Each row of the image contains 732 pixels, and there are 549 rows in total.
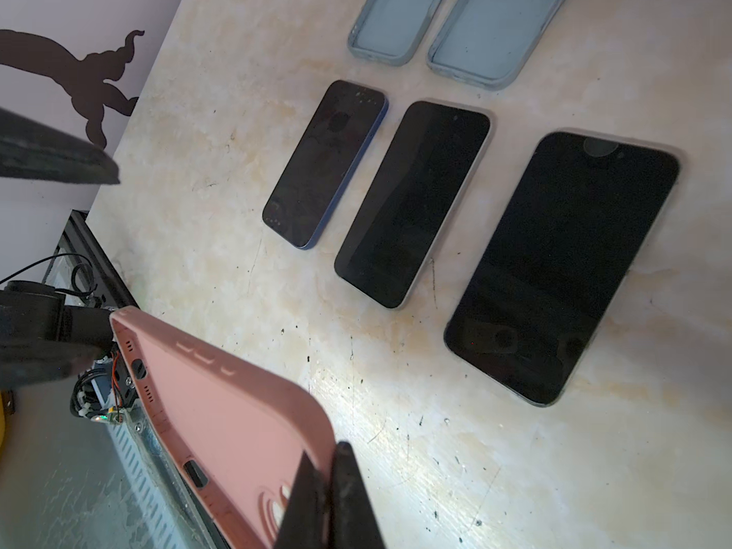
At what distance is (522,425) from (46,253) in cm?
79.9

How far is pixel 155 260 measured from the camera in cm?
42.9

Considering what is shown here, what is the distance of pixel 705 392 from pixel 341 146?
0.271 m

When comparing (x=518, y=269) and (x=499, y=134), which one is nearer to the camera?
(x=518, y=269)

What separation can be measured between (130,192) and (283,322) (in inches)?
14.71

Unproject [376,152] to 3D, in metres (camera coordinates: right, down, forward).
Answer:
(0.007, -0.098, 0.298)

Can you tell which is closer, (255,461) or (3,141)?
(3,141)

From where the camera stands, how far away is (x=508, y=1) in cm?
26.5

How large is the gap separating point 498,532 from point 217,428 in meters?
0.178

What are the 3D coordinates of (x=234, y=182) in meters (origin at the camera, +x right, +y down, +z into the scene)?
(-0.152, -0.099, 0.379)

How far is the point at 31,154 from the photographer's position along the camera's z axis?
73 millimetres

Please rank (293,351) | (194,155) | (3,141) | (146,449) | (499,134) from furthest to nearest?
(194,155) → (146,449) → (293,351) → (499,134) → (3,141)

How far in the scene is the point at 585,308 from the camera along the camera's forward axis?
21.1cm

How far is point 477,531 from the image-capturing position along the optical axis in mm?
220

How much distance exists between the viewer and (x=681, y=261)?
201 mm

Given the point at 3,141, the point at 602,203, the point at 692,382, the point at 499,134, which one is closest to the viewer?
the point at 3,141

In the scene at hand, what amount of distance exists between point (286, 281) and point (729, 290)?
0.926 feet

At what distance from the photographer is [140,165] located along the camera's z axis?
0.493m

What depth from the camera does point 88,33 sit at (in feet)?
1.641

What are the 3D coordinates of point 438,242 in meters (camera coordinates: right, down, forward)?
(0.050, -0.022, 0.261)

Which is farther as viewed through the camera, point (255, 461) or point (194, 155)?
point (194, 155)

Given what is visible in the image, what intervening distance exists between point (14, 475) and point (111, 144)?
1.802 ft

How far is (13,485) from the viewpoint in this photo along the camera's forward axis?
0.507 meters
